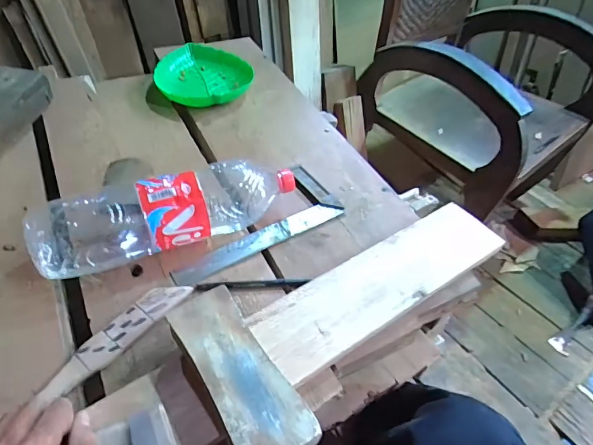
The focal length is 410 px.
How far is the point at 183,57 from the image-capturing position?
0.79 m

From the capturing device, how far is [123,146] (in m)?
0.63

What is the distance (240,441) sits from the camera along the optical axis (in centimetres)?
31.0

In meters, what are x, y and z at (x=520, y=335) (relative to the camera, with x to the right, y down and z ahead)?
(0.667, 0.339, 1.275)

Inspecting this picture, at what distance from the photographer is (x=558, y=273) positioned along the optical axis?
4.752 feet

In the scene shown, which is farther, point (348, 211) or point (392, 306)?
point (348, 211)

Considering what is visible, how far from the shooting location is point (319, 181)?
0.62m

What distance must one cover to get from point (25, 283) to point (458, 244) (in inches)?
20.61

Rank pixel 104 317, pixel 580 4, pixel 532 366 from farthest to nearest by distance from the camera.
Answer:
pixel 580 4
pixel 532 366
pixel 104 317

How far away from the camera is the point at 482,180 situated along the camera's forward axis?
1.10 m

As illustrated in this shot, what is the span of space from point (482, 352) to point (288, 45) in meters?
1.00

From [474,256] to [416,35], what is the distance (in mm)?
1089

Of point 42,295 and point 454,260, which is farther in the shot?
point 454,260

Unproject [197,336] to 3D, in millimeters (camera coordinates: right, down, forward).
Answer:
(-90, 104, 364)

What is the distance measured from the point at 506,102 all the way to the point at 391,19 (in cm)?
41.9

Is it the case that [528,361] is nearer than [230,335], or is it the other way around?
[230,335]

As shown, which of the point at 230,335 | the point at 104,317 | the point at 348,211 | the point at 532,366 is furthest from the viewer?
the point at 532,366

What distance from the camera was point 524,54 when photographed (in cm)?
198.6

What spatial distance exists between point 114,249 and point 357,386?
34.9cm

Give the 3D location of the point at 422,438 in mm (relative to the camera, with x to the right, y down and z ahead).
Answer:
(115, 199, 386)

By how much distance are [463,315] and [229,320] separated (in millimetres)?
1040

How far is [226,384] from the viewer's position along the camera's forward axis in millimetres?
339

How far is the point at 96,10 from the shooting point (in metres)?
0.93
